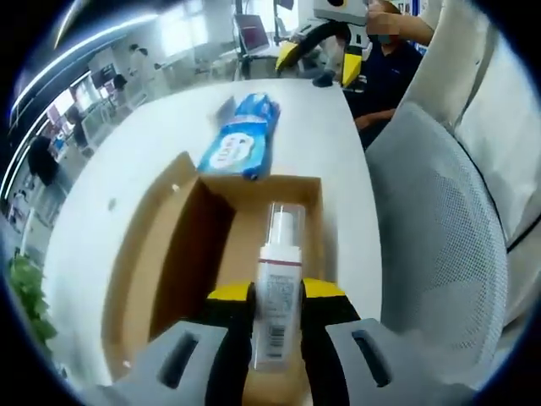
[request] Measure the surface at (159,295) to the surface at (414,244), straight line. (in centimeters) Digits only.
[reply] 34.3
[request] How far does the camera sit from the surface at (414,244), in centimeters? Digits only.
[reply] 21.0
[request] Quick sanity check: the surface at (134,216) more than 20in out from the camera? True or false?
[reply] false
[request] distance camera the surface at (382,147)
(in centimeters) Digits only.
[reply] 30.7
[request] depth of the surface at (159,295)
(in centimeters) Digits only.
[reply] 13.5
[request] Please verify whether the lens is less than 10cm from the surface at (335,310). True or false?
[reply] true
